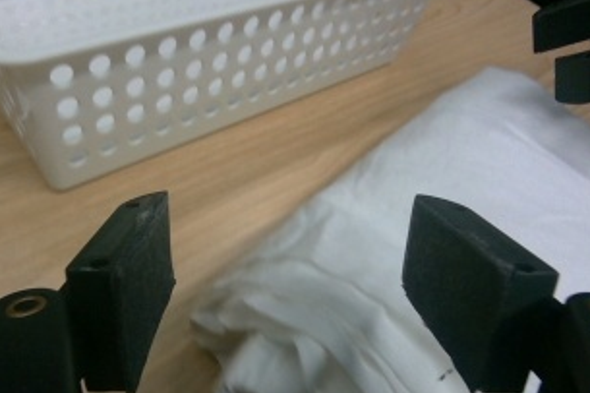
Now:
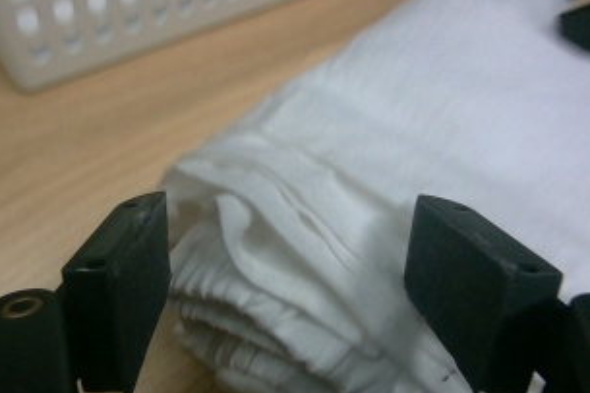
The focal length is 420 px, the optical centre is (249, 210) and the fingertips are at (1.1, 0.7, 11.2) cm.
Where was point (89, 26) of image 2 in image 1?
[125, 132]
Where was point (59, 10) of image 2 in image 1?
[100, 122]
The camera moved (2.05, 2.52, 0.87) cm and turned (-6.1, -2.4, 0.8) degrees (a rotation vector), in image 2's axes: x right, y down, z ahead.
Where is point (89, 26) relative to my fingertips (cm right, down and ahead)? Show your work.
In image 1: (125, 132)
Lens distortion: small
With the camera's turn undone = (125, 132) rotated by (6.1, 2.4, -0.8) degrees = (140, 87)
Shift in y = 87 − 26 = 61 px
Pixels from centre = 87 − 210 = -123 px
Depth = (focal length × move down − pixels from centre × move ahead) ÷ shift = (420 × 2.52 − (-123) × 0.87) ÷ 61 = (1058.4 − (-107.01)) ÷ 61 = 1165.41 ÷ 61 = 19.1 cm
Right of the camera = (x − centre x) × depth ÷ focal length = (89 − 249) × 19.1 ÷ 420 = -7.3 cm
Down from the camera = (y − centre y) × depth ÷ focal length = (26 − 210) × 19.1 ÷ 420 = -8.4 cm
From the fingertips = (right, down, depth) − fingertips = (-7.3, -8.4, 19.1) − (1.1, 0.7, 11.2) = (-8.4, -9.1, 7.9) cm
Is that point where the fingertips would close? no
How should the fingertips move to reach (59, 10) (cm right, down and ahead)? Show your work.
In image 1: (100, 122)
Lens distortion: small
With the camera's turn undone = (100, 122) rotated by (6.1, 2.4, -0.8) degrees = (114, 78)
Shift in y = 78 − 10 = 68 px
Pixels from centre = 78 − 210 = -132 px
Depth = (focal length × move down − pixels from centre × move ahead) ÷ shift = (420 × 2.52 − (-132) × 0.87) ÷ 68 = (1058.4 − (-114.84)) ÷ 68 = 1173.24 ÷ 68 = 17.3 cm
Right of the camera ≈ -8.0 cm
Down from the camera ≈ -8.4 cm
From the fingertips = (right, down, depth) − fingertips = (-8.0, -8.4, 17.3) − (1.1, 0.7, 11.2) = (-9.1, -9.1, 6.1) cm
Is that point where the fingertips would close? no
